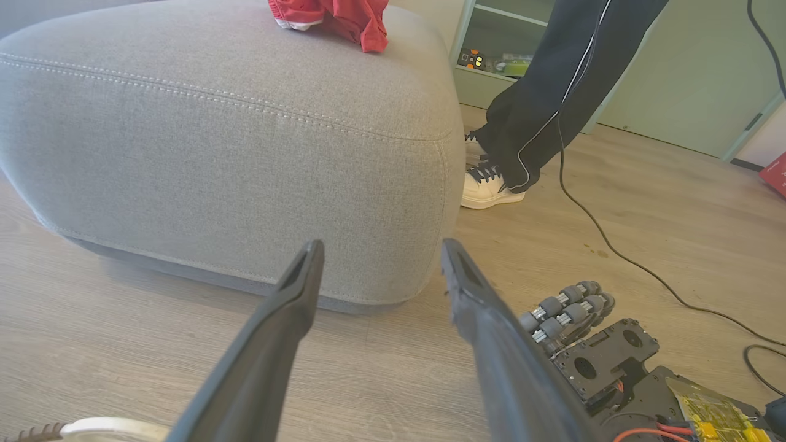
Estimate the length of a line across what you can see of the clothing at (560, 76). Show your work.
Real span ≈ 17.5 cm
Edge pixels: (532, 59), (600, 102)
Span in the image = √((600 − 532)² + (102 − 59)²) = 80 px
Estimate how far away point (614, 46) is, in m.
0.56
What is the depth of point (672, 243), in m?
0.91
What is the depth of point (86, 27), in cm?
30.3
